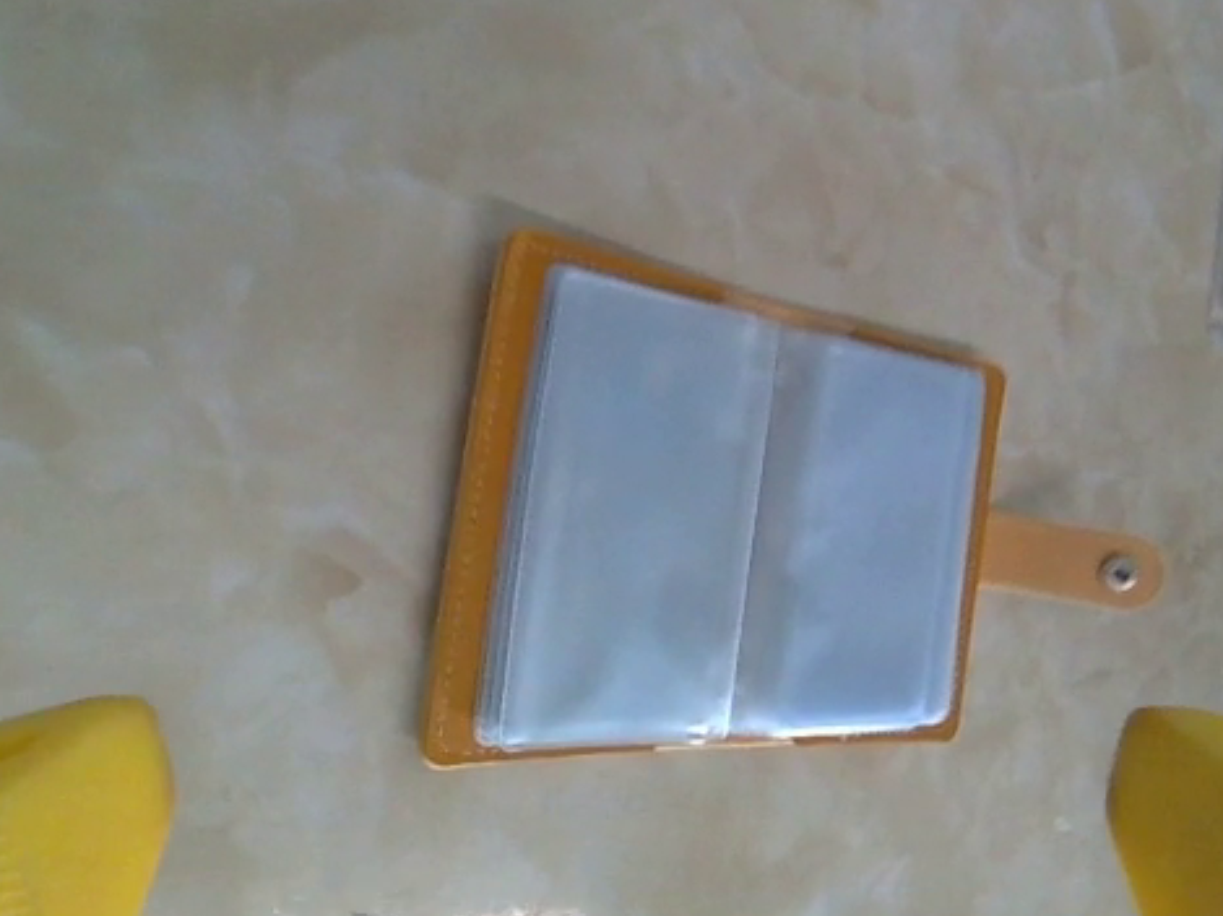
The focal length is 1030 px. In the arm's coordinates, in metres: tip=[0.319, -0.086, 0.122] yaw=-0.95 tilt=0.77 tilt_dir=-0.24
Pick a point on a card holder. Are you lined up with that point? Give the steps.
Card holder: at (727, 529)
Spot straight below the gripper: (274, 582)
Error right in the picture: about 0.097 m
Error up in the picture: about 0.005 m
Picture right, in the arm's axes = (cos(yaw), sin(yaw)) = (cos(-0.95), sin(-0.95)) = (0.582, -0.813)
Picture up, in the arm's axes = (-sin(yaw), cos(yaw)) = (0.813, 0.582)
Move = error right * picture right + error up * picture up = 0.097 * (0.582, -0.813) + 0.005 * (0.813, 0.582) = (0.061, -0.076) m
Target = tip + move = (0.319, -0.086) + (0.061, -0.076) = (0.380, -0.162) m
Length of the move = sqrt(0.061^2 + (-0.076)^2) = 0.097 m
Lined up (within 0.02 m)? 0.097 >= 0.02, so no
